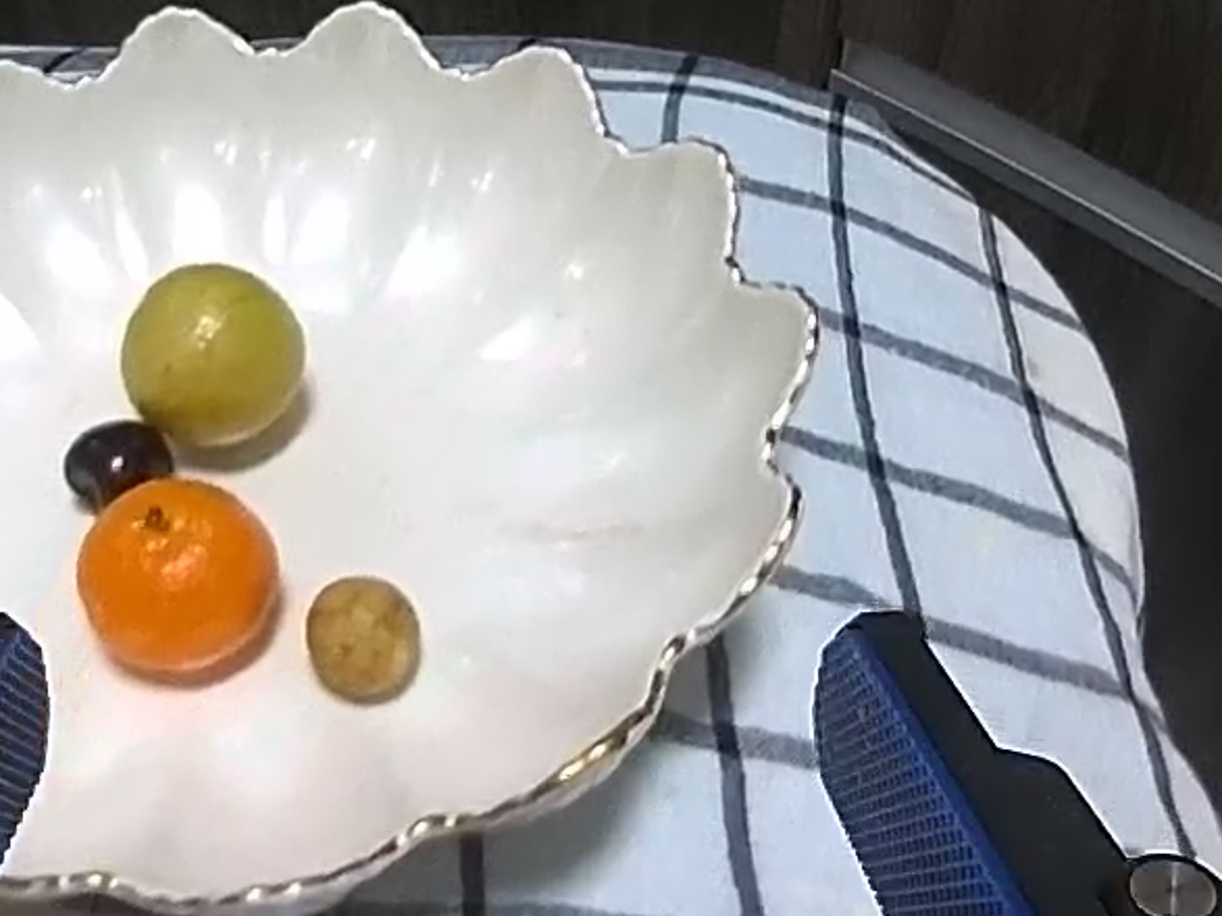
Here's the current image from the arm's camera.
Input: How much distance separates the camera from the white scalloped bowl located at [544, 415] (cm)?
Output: 34.5
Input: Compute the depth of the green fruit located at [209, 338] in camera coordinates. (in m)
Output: 0.318
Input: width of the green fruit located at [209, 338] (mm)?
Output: 47
